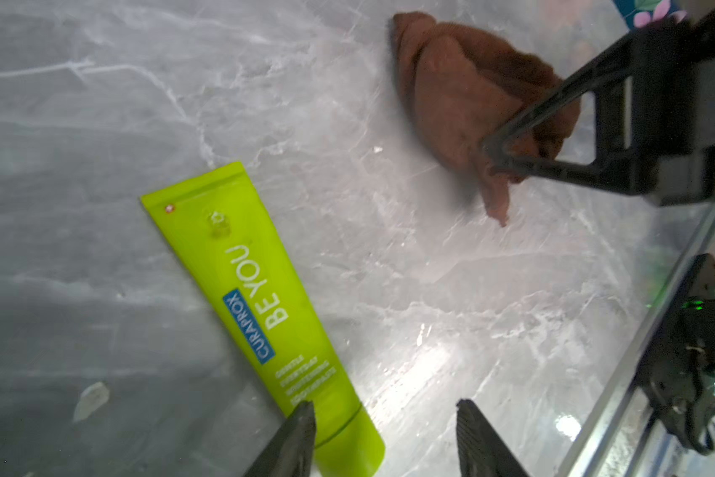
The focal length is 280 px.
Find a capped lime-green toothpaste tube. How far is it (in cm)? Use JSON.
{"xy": [262, 314], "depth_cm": 12.1}
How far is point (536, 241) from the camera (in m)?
0.227
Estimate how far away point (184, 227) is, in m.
0.125
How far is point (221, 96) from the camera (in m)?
0.154
